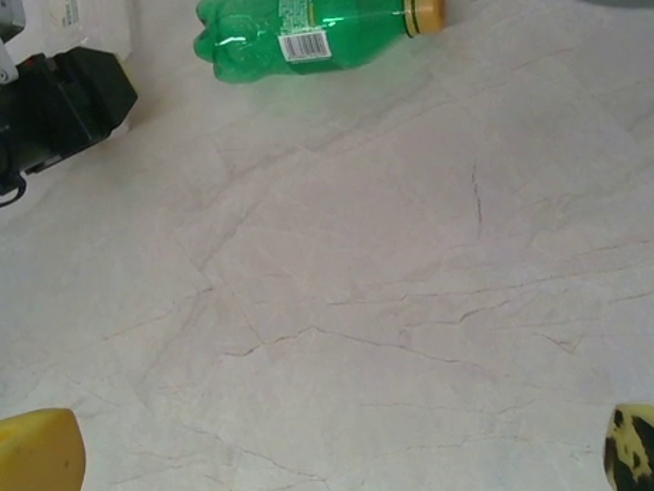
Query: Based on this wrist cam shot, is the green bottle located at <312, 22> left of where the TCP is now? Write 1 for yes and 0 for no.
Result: 1
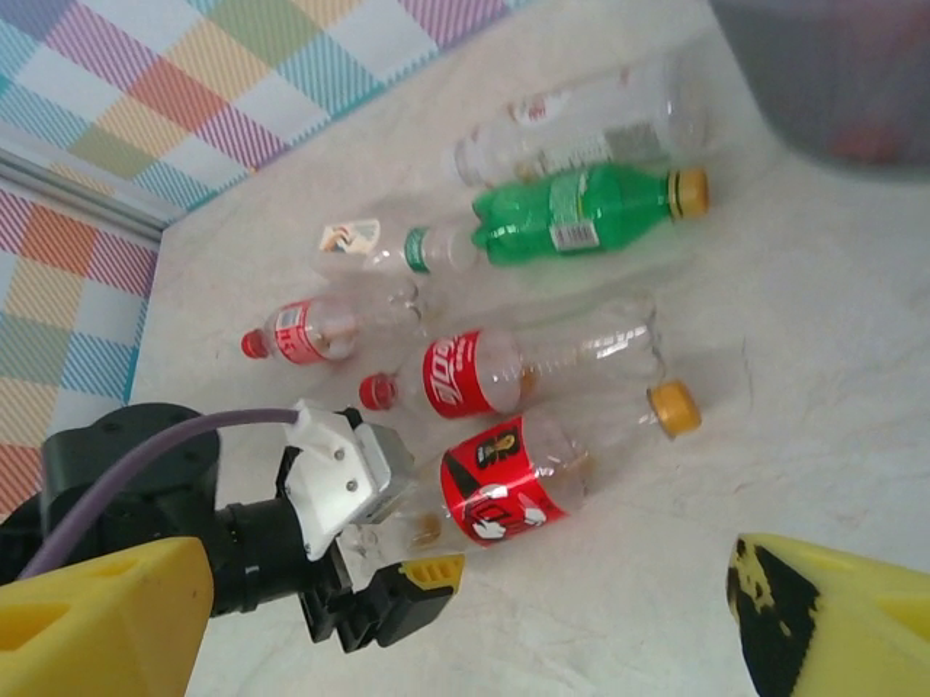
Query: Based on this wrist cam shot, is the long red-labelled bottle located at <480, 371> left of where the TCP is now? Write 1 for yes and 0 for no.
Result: 0
